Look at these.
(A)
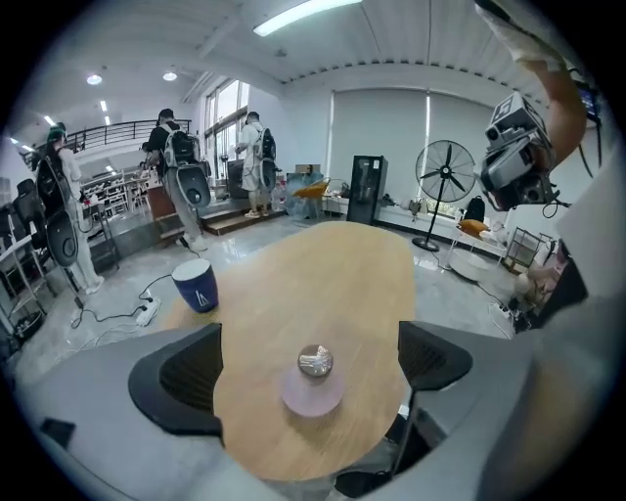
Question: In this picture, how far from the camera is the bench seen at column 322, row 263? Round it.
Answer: 0.5 meters

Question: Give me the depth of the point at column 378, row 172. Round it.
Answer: 1.7 meters

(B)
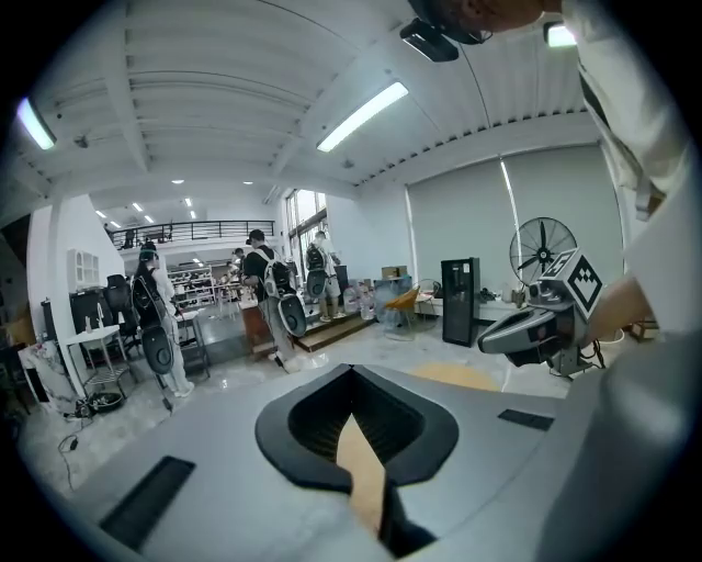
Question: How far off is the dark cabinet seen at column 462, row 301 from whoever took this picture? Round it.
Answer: 1.8 meters

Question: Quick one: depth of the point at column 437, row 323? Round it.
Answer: 2.6 meters

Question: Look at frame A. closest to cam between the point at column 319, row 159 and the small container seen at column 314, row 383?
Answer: The small container seen at column 314, row 383

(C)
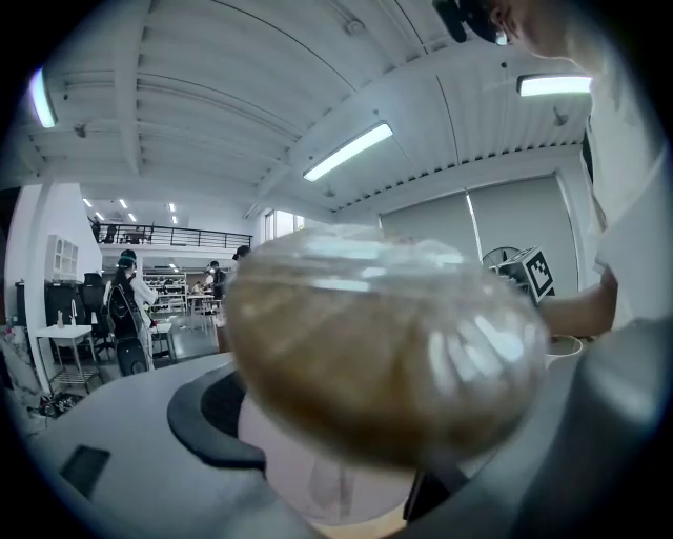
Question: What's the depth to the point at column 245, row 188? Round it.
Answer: 2.3 meters

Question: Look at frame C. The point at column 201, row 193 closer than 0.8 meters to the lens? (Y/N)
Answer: N

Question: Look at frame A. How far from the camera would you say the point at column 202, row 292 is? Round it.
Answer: 0.2 meters

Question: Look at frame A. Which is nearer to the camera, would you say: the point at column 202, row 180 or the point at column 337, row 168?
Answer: The point at column 202, row 180

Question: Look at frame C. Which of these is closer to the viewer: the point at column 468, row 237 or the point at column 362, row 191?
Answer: The point at column 468, row 237

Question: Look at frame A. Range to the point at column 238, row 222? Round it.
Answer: 2.1 meters

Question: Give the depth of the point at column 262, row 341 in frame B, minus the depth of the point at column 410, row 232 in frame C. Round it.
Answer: -0.7 meters

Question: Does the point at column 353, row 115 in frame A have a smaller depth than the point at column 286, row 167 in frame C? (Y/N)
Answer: N

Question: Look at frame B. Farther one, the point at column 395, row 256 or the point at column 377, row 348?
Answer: The point at column 395, row 256

